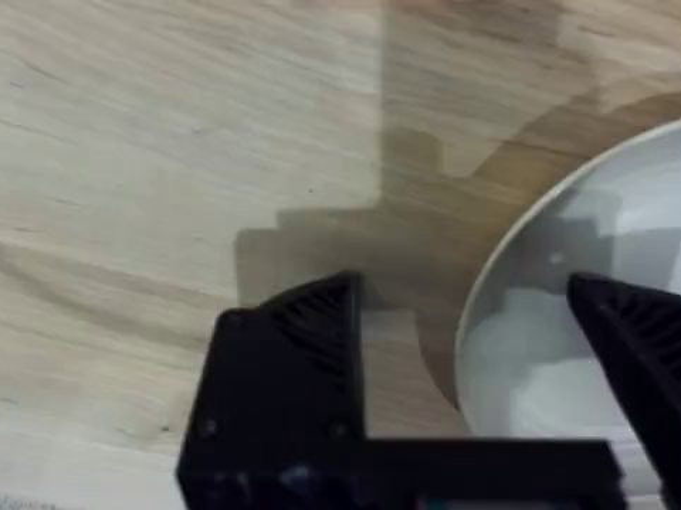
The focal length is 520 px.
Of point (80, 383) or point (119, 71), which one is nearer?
point (119, 71)

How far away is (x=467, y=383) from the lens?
0.701ft

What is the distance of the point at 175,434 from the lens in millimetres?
237

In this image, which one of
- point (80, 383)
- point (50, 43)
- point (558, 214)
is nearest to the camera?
point (50, 43)

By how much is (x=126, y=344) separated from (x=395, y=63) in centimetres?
15.4

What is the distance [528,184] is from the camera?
0.191 metres

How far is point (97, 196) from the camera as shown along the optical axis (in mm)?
189

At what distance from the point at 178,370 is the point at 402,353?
97 millimetres

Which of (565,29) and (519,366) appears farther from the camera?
(519,366)

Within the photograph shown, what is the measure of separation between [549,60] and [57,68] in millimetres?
164

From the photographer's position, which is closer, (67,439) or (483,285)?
(483,285)

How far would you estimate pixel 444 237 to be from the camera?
0.655ft

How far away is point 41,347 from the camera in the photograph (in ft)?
0.707

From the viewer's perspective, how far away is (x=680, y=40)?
174 millimetres

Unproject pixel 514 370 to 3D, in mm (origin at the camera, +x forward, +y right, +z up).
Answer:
(215, 73, -48)

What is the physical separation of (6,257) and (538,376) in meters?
0.217

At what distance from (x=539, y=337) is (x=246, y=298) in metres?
0.122

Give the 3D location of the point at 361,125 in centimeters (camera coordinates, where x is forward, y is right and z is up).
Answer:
(18.2, 0.7, 4.6)

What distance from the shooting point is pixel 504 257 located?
207 millimetres

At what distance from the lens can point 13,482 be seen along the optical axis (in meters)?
0.247

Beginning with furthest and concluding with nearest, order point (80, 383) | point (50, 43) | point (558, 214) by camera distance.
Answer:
point (80, 383) → point (558, 214) → point (50, 43)

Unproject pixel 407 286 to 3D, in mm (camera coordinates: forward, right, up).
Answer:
(208, 27, -13)

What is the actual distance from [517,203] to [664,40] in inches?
2.80
